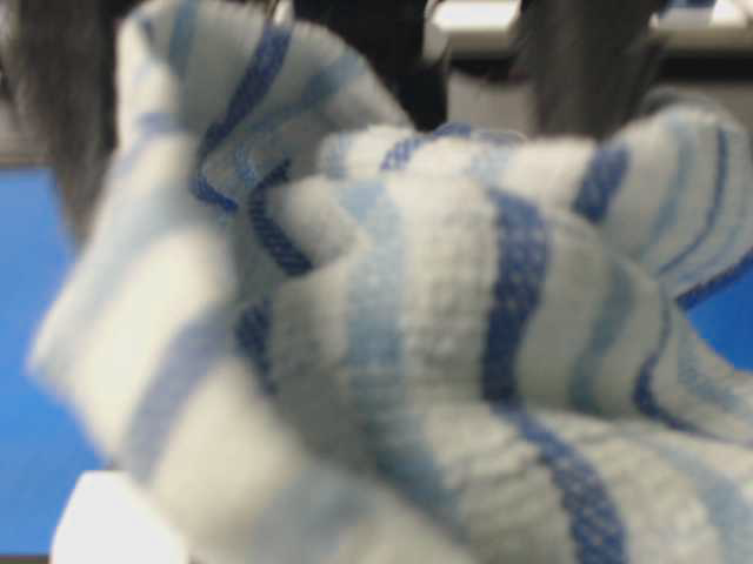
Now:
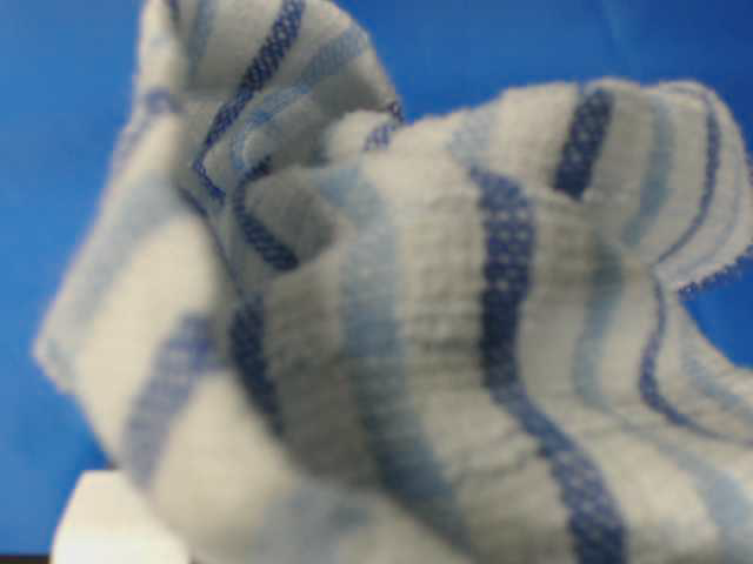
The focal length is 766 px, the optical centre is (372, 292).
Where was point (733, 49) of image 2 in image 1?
out of view
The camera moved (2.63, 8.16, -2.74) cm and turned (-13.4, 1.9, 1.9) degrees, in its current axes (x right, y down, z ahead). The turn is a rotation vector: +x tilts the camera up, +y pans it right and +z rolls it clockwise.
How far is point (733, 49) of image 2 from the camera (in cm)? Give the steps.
Match in image 1: out of view, so can't triangulate
Depth ≈ 48.6 cm
